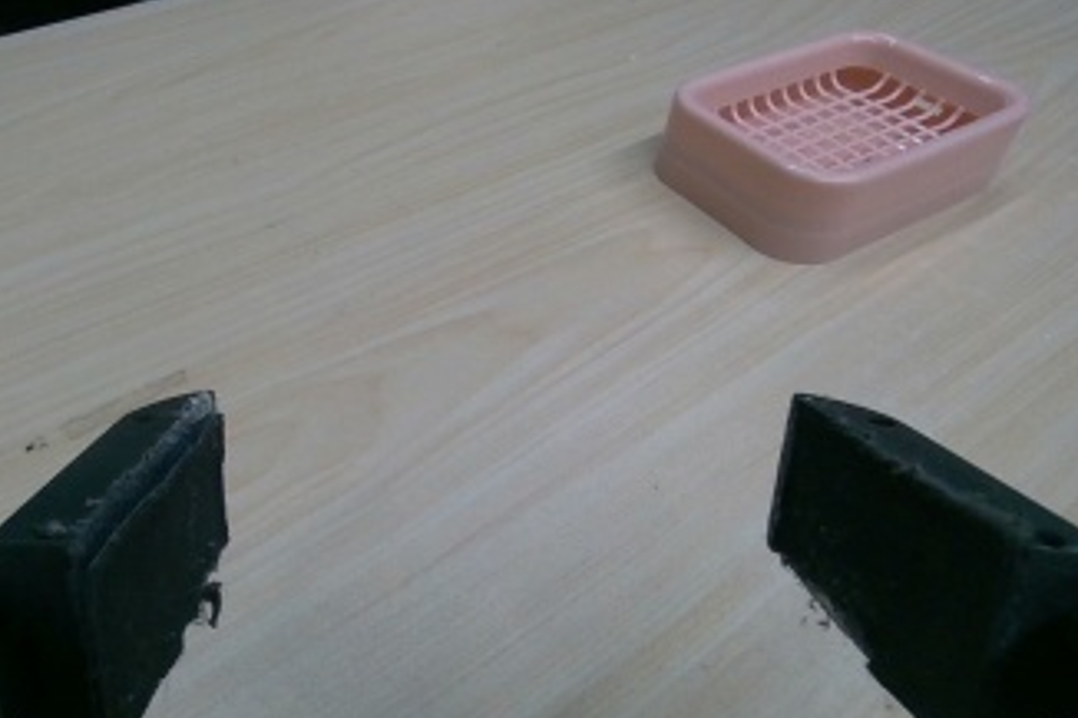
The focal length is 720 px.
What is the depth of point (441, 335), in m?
0.239
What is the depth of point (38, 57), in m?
0.376
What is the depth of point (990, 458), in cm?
20.5
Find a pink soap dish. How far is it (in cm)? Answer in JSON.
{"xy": [841, 134], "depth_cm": 29.2}
